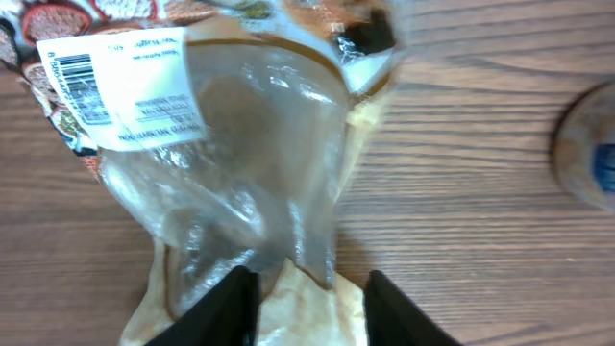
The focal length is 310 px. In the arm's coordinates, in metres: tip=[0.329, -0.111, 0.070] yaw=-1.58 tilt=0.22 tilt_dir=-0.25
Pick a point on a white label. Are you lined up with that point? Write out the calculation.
White label: at (116, 73)
Going straight down, the gripper lands at: (302, 244)
Error right in the image ≈ -0.063 m
Error up in the image ≈ 0.063 m
Image right, in the arm's axes = (cos(yaw), sin(yaw)) = (cos(-1.58), sin(-1.58)) = (-0.009, -1.000)
Image up, in the arm's axes = (-sin(yaw), cos(yaw)) = (1.000, -0.009)
Move = error right × image right + error up × image up = -0.063 × (-0.009, -1.000) + 0.063 × (1.000, -0.009) = (0.064, 0.062) m
Target = tip + move = (0.329, -0.111) + (0.064, 0.062) = (0.393, -0.049) m
Length of the move = √(0.064² + 0.062²) = 0.089 m
Lined up (within 0.02 m)? 0.089 ≥ 0.02, so no
